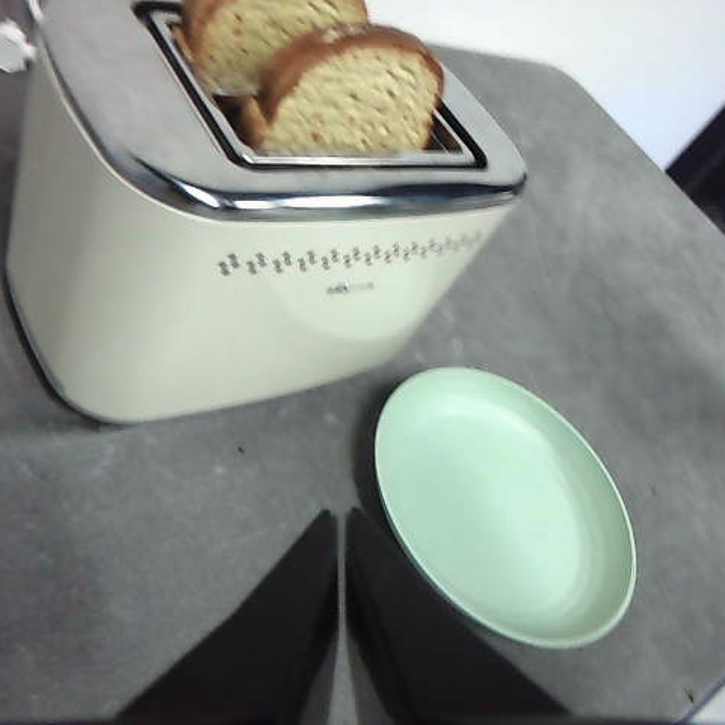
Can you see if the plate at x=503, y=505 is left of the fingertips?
No.
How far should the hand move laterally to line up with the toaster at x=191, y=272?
6.5 cm left.
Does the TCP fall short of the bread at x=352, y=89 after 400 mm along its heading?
No.
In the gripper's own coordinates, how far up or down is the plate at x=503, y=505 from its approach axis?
19.1 cm down.
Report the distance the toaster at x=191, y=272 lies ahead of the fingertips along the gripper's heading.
Roughly 18.0 cm.
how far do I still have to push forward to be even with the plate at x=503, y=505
Roughly 31.2 cm.
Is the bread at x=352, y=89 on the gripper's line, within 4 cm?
No.
